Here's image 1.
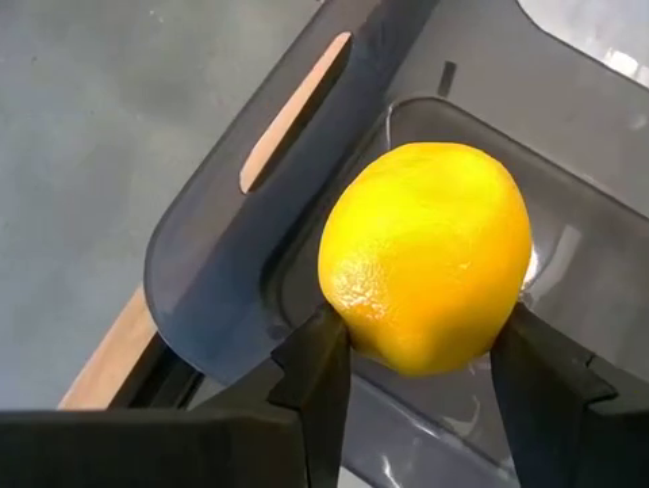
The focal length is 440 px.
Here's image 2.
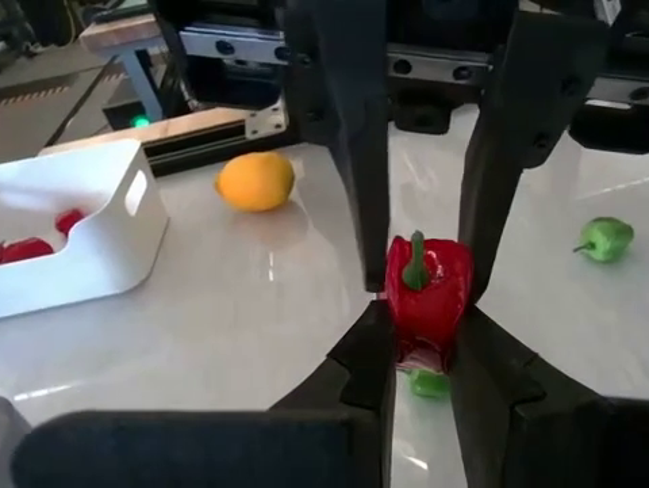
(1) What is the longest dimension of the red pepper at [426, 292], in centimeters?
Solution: 2.9 centimetres
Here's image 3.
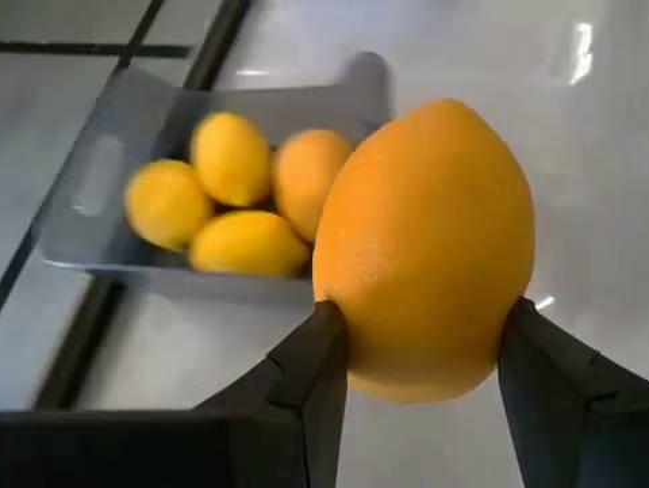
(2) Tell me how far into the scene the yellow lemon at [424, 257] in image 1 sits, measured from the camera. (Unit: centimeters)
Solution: 8.6 centimetres
